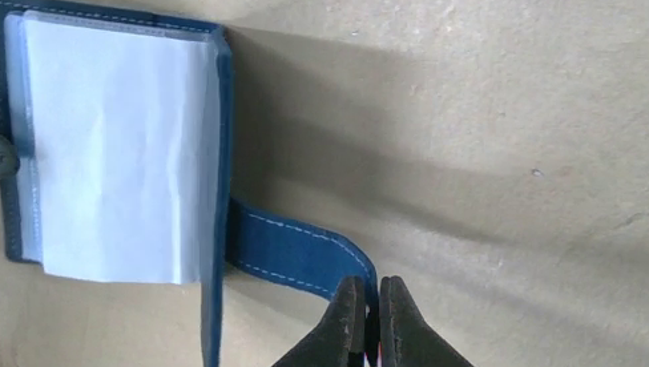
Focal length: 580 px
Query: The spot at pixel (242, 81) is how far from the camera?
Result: 0.213 metres
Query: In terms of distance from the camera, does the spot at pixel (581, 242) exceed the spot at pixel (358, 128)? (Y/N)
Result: N
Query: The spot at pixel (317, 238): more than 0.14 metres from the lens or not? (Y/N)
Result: Y
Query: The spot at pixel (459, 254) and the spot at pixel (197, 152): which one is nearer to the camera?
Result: the spot at pixel (459, 254)
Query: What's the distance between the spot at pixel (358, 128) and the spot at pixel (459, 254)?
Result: 0.052 metres
